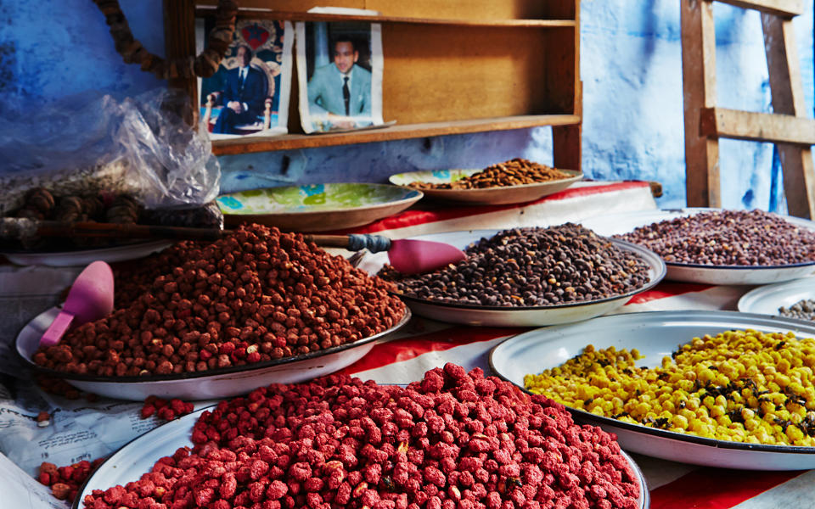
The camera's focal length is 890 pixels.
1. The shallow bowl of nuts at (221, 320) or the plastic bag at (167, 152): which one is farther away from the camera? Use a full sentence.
Of the shallow bowl of nuts at (221, 320) and the plastic bag at (167, 152), the one farther from the camera is the plastic bag.
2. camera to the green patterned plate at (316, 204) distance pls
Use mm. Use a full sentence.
The camera sees the green patterned plate at (316, 204) at a depth of 1692 mm.
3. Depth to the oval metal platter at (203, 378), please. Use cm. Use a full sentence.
The oval metal platter at (203, 378) is at a depth of 101.8 cm.
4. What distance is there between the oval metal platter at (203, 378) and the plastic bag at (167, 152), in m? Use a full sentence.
The oval metal platter at (203, 378) and the plastic bag at (167, 152) sit about 0.496 m from each other.
